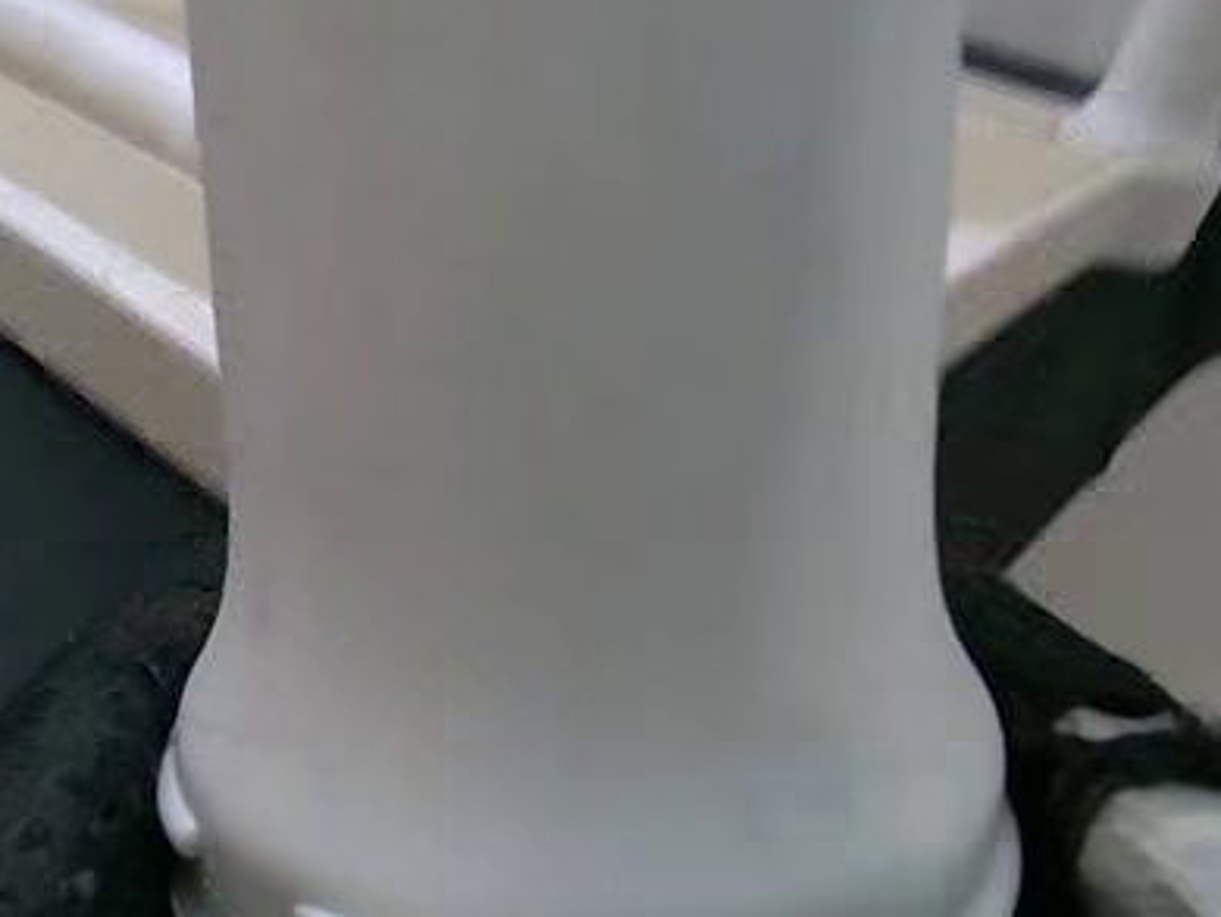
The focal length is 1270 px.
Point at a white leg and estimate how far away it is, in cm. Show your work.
Position in the image: (580, 796)
Opposite edges: (233, 491), (928, 491)
Size in the image = 928 - 233 = 695 px
True size ≈ 3.4 cm
Depth = focal length * true size / size in the image = 1270 * 3.4 / 695 = 6.2 cm
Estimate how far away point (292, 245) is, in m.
0.058
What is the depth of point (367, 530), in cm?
5.8
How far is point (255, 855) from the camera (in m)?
0.062
